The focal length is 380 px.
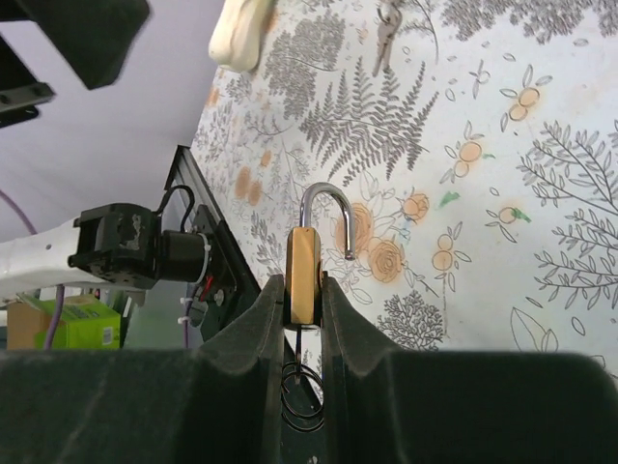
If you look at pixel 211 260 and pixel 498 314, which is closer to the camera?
pixel 498 314

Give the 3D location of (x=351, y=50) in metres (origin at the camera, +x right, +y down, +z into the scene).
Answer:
(0.034, -0.153, 0.312)

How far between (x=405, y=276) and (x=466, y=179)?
6.6cm

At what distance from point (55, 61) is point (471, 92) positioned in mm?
611

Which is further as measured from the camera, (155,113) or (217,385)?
(155,113)

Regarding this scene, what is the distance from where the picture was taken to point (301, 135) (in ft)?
1.164

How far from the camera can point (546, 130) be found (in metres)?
0.174

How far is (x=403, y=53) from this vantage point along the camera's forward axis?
0.261 metres

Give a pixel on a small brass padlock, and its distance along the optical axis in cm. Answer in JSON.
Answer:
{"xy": [304, 272], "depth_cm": 12.1}

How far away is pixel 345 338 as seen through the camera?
87 millimetres

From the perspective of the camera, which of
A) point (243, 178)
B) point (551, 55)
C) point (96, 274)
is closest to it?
point (551, 55)

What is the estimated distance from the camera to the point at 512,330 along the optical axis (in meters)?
0.172

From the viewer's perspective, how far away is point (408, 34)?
0.850 feet

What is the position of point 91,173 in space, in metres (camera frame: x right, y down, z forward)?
(-0.386, -0.111, 0.666)

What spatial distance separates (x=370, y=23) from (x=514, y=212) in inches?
7.86

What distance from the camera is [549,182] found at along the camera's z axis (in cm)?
16.9

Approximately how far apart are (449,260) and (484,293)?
0.026 metres

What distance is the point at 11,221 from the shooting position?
0.647m

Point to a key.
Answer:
[298, 356]
